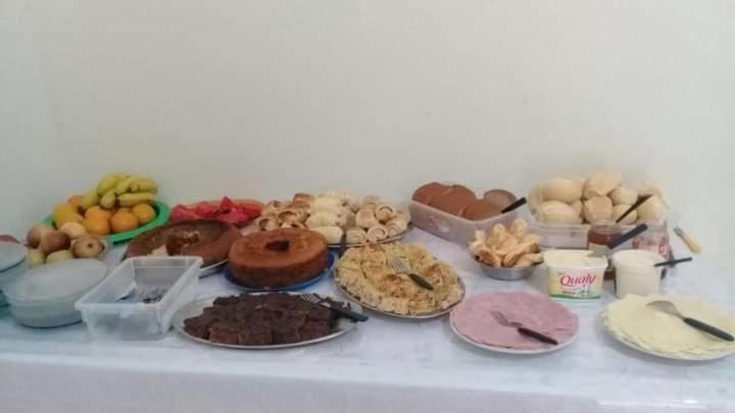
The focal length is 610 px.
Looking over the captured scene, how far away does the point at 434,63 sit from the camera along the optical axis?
1.35m

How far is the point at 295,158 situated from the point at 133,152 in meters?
0.41

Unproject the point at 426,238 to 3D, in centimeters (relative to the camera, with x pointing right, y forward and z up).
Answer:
(13, 132, -7)

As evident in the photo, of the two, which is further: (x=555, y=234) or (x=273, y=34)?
(x=273, y=34)

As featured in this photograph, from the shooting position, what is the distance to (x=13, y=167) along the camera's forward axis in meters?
1.54

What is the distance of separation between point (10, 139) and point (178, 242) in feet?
2.09

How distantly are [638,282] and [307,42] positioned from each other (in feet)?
2.80

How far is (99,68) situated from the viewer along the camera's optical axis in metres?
1.47

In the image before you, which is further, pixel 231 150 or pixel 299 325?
pixel 231 150

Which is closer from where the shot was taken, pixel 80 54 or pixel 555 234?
pixel 555 234

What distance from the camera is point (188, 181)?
153cm

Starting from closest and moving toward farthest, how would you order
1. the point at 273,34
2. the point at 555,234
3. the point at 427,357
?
the point at 427,357
the point at 555,234
the point at 273,34

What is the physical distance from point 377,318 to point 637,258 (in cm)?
45

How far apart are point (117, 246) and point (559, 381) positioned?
966 mm

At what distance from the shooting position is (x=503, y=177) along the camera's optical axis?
1.41 m

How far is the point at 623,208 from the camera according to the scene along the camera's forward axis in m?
1.17

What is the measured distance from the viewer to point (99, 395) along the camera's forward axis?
0.91 meters

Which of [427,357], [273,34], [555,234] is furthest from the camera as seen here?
[273,34]

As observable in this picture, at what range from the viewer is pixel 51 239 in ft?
4.07

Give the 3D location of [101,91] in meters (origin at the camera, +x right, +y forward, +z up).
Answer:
(-0.65, 1.48, 0.28)

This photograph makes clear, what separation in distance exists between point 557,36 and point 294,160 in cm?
65

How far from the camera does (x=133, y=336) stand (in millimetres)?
960

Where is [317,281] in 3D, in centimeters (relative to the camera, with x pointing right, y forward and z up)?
(-9, 112, -14)
